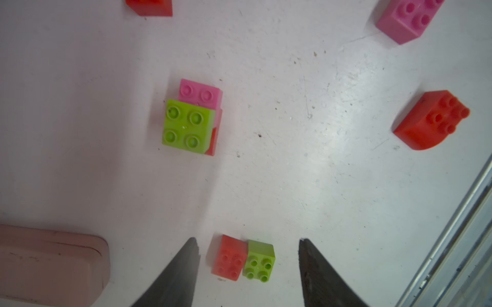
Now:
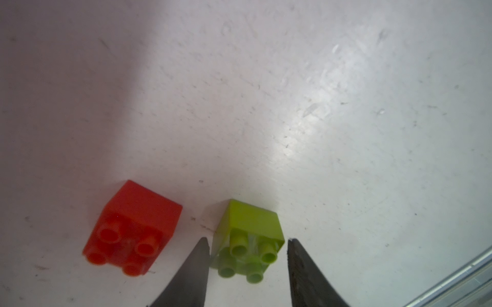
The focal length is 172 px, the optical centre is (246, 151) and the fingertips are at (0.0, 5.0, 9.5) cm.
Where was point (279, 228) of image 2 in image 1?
[273, 252]
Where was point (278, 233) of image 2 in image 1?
[272, 254]
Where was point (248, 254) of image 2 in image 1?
[258, 264]
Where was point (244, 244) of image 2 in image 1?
[255, 260]
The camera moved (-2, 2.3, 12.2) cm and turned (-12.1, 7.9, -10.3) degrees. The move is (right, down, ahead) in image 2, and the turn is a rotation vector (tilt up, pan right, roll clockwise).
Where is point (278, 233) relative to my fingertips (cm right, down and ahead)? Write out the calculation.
Same point in image 1: (272, 254)
Lens distortion: small, but non-square pixels can throw off triangulation
Depth ≈ 9.3 cm
Right of the camera ≈ 1.8 cm
Down from the camera ≈ 4.1 cm
From the fingertips = (right, down, depth) − fingertips = (1.8, 4.1, 9.3) − (0.0, 5.0, 9.5) = (1.8, -0.9, -0.2) cm
Between the fingers? yes
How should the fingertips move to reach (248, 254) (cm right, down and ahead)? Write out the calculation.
Same point in image 1: (258, 264)
Lens distortion: small, but non-square pixels can throw off triangulation
Depth ≈ 8.7 cm
Right of the camera ≈ 0.1 cm
Down from the camera ≈ 4.9 cm
From the fingertips = (right, down, depth) − fingertips = (0.1, 4.9, 8.7) − (0.0, 5.0, 9.5) = (0.1, -0.1, -0.8) cm
Between the fingers? yes
